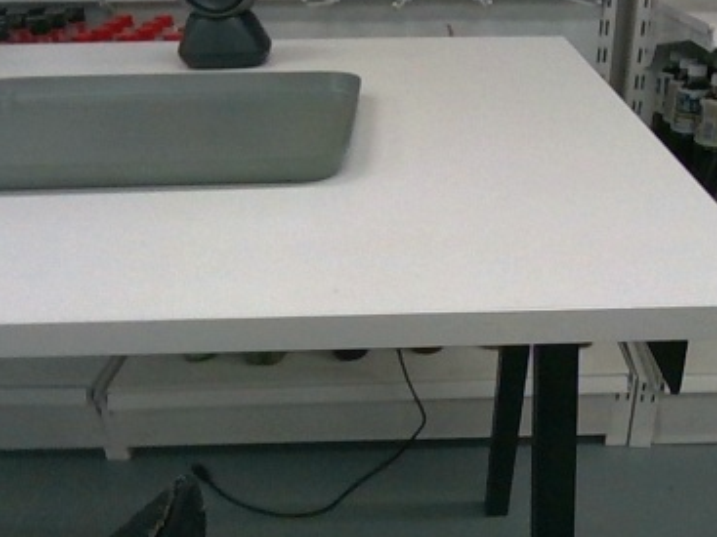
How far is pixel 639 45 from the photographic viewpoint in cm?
145.2

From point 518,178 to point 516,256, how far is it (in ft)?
0.416

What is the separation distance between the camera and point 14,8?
5.060ft

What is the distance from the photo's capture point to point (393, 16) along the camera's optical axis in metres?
1.496

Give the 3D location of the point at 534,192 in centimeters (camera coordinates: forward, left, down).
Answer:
(52.8, -12.0, -5.2)

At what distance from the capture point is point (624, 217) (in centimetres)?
48.3

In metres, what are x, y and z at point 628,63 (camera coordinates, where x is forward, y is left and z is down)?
(1.486, -0.522, -0.399)

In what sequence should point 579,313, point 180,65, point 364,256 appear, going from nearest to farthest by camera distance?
point 579,313 < point 364,256 < point 180,65

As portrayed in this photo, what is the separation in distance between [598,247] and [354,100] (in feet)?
1.036

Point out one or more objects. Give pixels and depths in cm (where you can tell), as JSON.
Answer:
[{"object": "checkout", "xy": [495, 235], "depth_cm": 47.2}, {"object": "tray", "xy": [106, 131]}]

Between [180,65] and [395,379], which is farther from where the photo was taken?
[395,379]

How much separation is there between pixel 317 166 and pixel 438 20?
1025mm

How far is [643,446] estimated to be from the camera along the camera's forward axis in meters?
1.383

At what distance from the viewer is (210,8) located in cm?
88.7

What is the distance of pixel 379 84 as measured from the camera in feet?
2.695

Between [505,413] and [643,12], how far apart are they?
0.838m

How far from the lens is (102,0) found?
1537 millimetres

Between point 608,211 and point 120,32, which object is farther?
point 120,32
